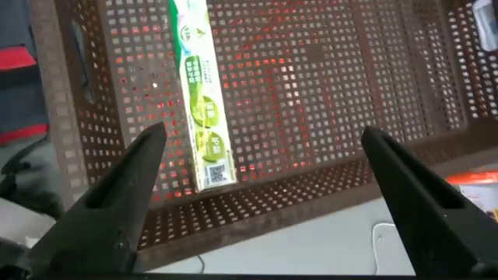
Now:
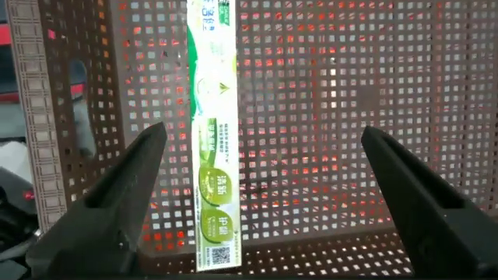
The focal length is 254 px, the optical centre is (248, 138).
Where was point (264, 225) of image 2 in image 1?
[250, 166]
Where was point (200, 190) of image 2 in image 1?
[192, 115]
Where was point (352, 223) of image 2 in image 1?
[325, 158]
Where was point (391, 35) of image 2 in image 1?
[321, 7]
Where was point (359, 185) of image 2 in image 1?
[322, 124]
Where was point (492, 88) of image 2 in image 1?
[402, 43]
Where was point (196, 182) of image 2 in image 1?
[188, 109]
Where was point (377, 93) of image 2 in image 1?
[320, 50]
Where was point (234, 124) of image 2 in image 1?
[213, 61]
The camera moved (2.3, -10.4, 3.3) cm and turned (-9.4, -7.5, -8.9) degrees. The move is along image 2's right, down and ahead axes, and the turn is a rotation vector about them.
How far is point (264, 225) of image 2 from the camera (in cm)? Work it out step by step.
Same point in image 1: (250, 166)
Lens distortion: small
Without the rotation = (250, 166) rotated by (9.4, 7.5, 8.9) degrees = (282, 127)
Parallax in y = 127 − 225 = -98 px
Pixels from centre = 127 − 138 = -11 px
Depth = (focal length × move down − pixels from centre × move ahead) ÷ parallax = (254 × (-10.4) − (-11) × 3.3) ÷ (-98) = (-2641.6 − (-36.3)) ÷ (-98) = -2605.3 ÷ (-98) = 26.6 cm
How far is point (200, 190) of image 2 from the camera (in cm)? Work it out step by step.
Same point in image 1: (192, 115)
Lens distortion: small
Without the rotation = (192, 115) rotated by (9.4, 7.5, 8.9) degrees = (232, 67)
Parallax in y = 67 − 190 = -123 px
Pixels from centre = 67 − 138 = -71 px
Depth = (focal length × move down − pixels from centre × move ahead) ÷ parallax = (254 × (-10.4) − (-71) × 3.3) ÷ (-123) = (-2641.6 − (-234.3)) ÷ (-123) = -2407.3 ÷ (-123) = 19.6 cm
